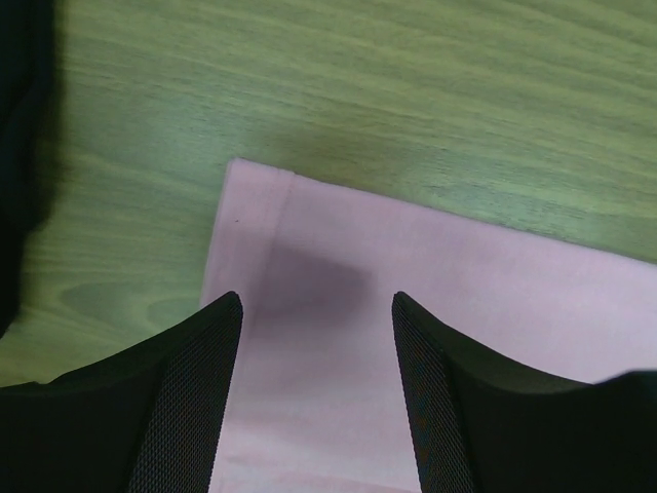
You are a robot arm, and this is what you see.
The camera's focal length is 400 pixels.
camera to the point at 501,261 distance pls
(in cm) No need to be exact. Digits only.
17

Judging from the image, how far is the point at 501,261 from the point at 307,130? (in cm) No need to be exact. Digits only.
10

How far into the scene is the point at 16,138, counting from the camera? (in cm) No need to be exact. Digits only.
14

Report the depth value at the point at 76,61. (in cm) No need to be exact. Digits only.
15

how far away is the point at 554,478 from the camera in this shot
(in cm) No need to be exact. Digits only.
5

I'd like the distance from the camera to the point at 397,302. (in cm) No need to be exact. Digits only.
14

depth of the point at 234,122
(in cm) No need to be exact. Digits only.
16

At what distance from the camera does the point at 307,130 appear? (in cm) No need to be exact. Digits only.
16

